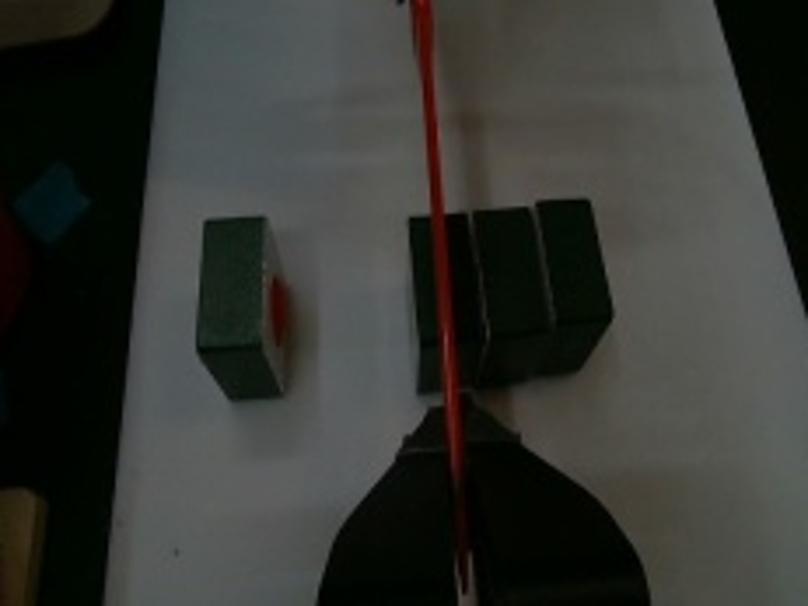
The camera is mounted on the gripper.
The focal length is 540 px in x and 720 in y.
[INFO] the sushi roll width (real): 1.8 cm
